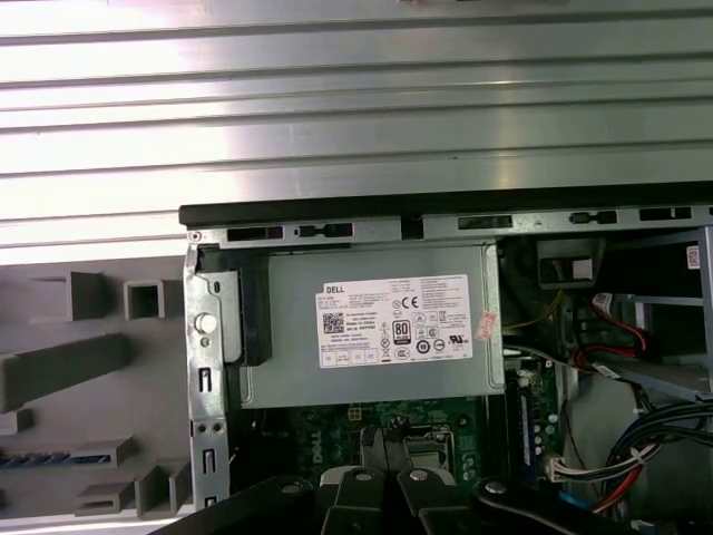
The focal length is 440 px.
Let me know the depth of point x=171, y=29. 15.1 inches
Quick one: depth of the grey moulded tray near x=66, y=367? 11.5 inches
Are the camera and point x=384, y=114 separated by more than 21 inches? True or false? false
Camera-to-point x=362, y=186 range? 15.1 inches
